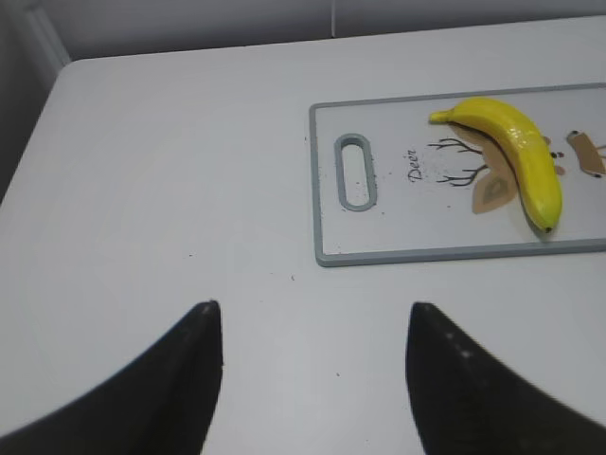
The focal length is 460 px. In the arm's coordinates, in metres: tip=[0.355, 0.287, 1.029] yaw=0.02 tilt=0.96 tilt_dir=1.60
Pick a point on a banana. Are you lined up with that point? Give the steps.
Banana: pixel (497, 118)
Spot straight below the gripper: below the image
Offset right in the image ≈ 0.194 m
Offset up in the image ≈ 0.321 m
Image right, in the arm's axes = (cos(yaw), sin(yaw)) = (cos(0.02), sin(0.02)) = (1.000, 0.020)
Image up, in the arm's axes = (-sin(yaw), cos(yaw)) = (-0.020, 1.000)
Move = offset right · image right + offset up · image up = 0.194 · (1.000, 0.020) + 0.321 · (-0.020, 1.000) = (0.188, 0.325) m
Target = tip + move = (0.355, 0.287) + (0.188, 0.325) = (0.543, 0.612) m
Length of the move = √(0.188² + 0.325²) = 0.375 m
Lined up (within 0.02 m)? 0.375 ≥ 0.02, so no
